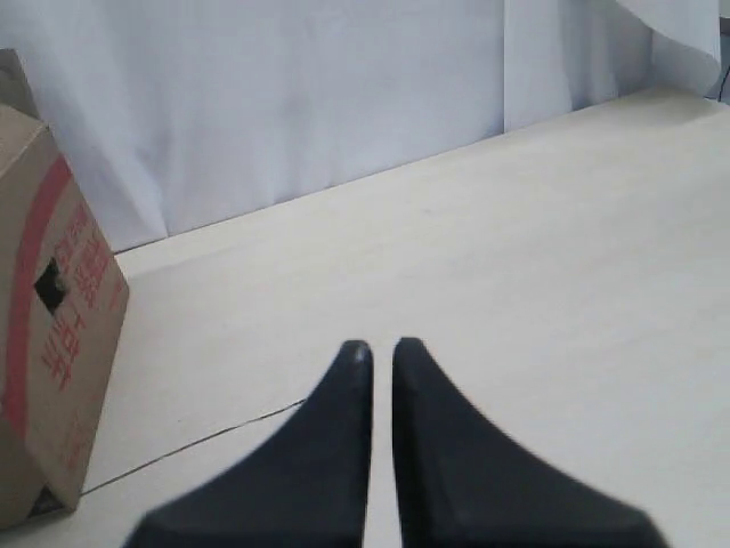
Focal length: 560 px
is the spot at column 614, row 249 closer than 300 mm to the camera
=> nope
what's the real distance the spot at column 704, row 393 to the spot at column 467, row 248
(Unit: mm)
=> about 230 mm
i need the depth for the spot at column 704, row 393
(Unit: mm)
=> about 340 mm
